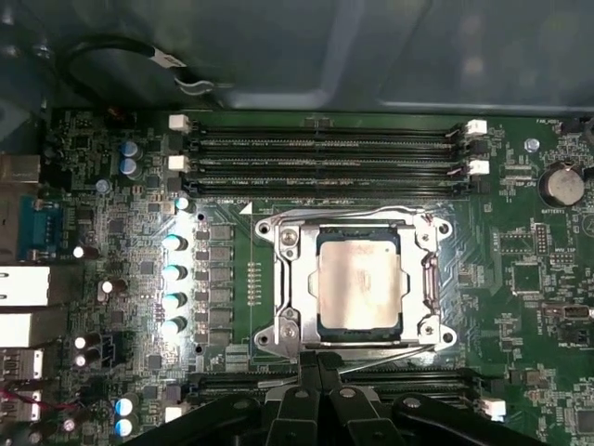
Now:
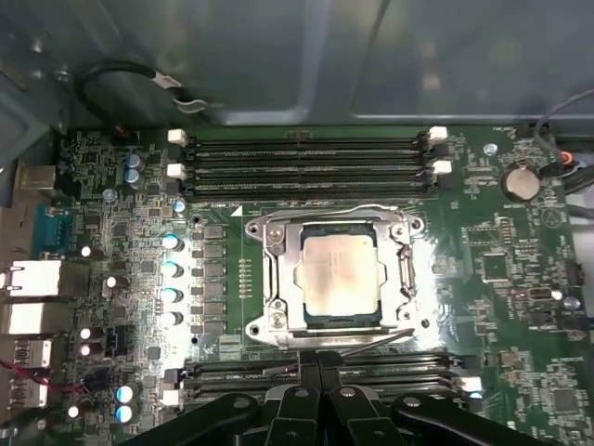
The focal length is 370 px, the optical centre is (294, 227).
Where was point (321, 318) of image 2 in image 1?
[336, 330]
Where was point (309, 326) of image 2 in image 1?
[323, 338]
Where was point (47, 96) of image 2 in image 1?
[25, 76]
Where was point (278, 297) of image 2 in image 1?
[290, 306]
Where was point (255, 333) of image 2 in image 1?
[264, 343]
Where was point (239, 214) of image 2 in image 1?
[249, 211]
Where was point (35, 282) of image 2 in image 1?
[22, 290]
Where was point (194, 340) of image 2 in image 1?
[198, 349]
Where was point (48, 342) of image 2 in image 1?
[39, 352]
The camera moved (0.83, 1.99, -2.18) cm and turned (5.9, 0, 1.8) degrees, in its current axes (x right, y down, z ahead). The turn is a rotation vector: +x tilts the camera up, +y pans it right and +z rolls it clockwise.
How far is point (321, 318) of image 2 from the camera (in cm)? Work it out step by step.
Same point in image 1: (336, 330)
Lens distortion: small
Corrected for the turn = (336, 330) rotated by (-5.9, 0, -1.8) degrees = (341, 371)
Parallax in y = 371 − 318 = 53 px
Pixels from centre = 371 − 227 = 144 px
Depth = (focal length × move down − pixels from centre × move ahead) ÷ parallax = (370 × 1.99 − 144 × (-2.18)) ÷ 53 = (736.3 − (-313.92)) ÷ 53 = 1050.22 ÷ 53 = 19.8 cm
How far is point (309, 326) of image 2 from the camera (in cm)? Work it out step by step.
Same point in image 1: (323, 338)
Lens distortion: small
Corrected for the turn = (323, 338) rotated by (-5.9, 0, -1.8) degrees = (328, 380)
Parallax in y = 380 − 326 = 54 px
Pixels from centre = 380 − 227 = 153 px
Depth = (focal length × move down − pixels from centre × move ahead) ÷ parallax = (370 × 1.99 − 153 × (-2.18)) ÷ 54 = (736.3 − (-333.54)) ÷ 54 = 1069.84 ÷ 54 = 19.8 cm
